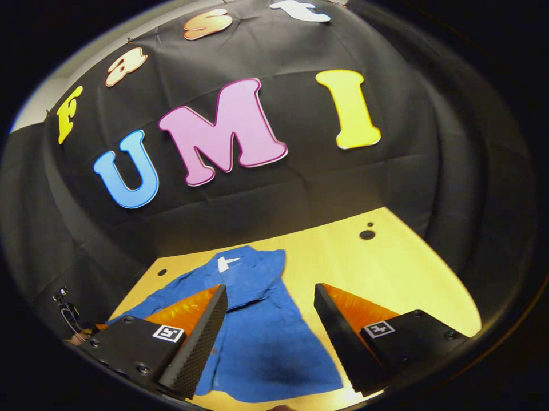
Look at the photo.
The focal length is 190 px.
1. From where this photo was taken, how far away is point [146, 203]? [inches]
roughly 23.8 inches
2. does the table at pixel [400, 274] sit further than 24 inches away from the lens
no
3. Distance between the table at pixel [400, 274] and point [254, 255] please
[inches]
roughly 17.4 inches
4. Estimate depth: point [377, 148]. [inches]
roughly 20.1 inches
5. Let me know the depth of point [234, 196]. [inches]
roughly 23.9 inches
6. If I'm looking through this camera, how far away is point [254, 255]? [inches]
roughly 22.9 inches
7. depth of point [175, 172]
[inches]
roughly 22.2 inches
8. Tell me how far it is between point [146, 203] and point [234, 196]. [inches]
roughly 14.9 inches
